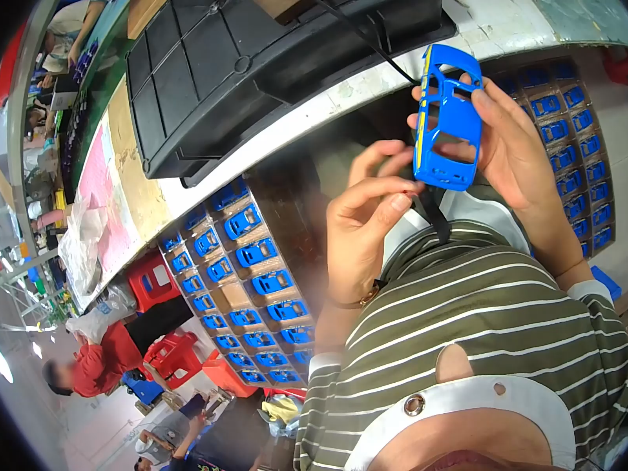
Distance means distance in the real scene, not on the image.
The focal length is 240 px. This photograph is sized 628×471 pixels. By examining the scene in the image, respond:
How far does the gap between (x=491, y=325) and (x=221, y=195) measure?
56.2cm

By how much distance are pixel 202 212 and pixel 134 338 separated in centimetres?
120.1

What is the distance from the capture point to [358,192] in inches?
7.50

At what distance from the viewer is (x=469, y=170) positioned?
144 mm

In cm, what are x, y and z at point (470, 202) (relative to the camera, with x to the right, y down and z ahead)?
(26.1, -5.3, 33.9)

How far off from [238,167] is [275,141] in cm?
7.1

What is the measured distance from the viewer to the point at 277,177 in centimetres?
56.7

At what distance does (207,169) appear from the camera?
32.5 centimetres

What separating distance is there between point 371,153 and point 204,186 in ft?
0.896

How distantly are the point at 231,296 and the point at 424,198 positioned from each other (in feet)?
1.942

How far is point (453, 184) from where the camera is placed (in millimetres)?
154

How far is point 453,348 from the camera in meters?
0.153

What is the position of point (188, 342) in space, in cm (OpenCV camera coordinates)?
(-114.4, 96.1, 180.8)

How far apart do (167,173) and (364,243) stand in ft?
0.953

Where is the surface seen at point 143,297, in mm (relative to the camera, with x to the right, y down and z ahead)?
(-1077, 391, 1200)

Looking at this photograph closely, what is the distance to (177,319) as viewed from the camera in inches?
54.79

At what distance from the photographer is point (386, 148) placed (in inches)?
7.68

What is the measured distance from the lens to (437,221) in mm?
334
